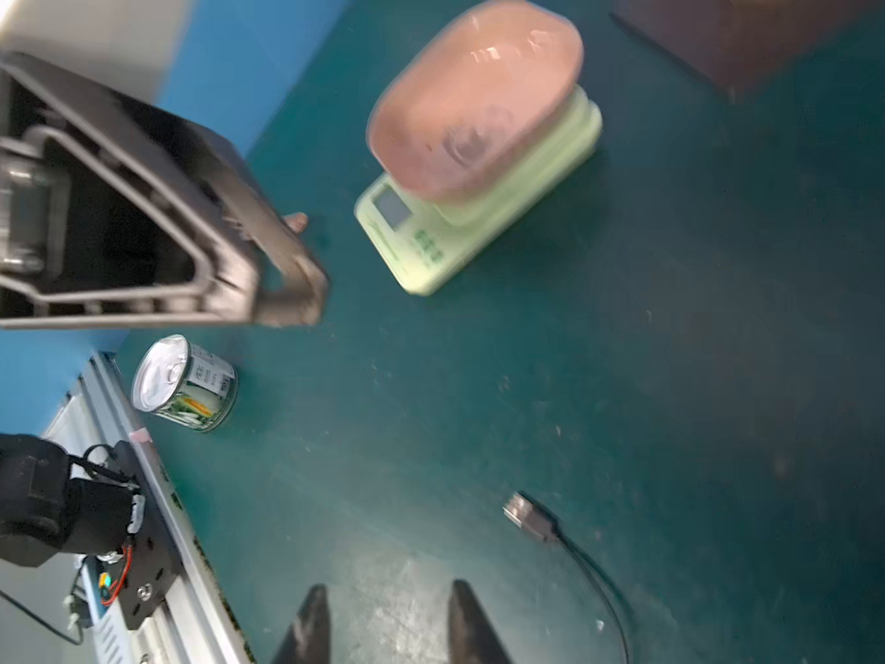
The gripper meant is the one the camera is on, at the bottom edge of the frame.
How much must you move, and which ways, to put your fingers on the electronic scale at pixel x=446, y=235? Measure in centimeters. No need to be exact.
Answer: right: 5, up: 2 and forward: 29
